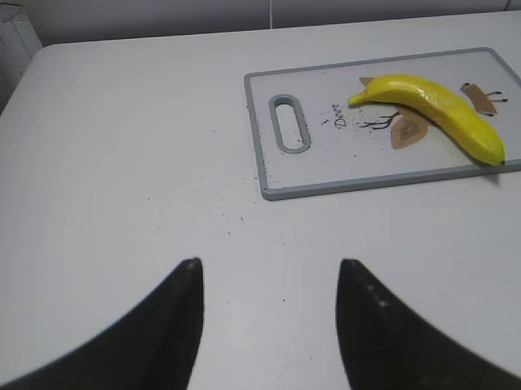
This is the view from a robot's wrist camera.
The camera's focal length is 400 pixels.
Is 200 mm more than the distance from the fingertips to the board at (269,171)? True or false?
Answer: False.
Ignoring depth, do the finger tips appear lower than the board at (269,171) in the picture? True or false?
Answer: True.
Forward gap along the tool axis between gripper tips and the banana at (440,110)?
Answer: Estimated 364 mm.
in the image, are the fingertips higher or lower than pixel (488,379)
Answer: In the image, the fingertips appear higher than pixel (488,379).
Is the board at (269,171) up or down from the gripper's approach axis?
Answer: The gripper should go down.
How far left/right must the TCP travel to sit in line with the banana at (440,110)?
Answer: About 201 mm to the right.
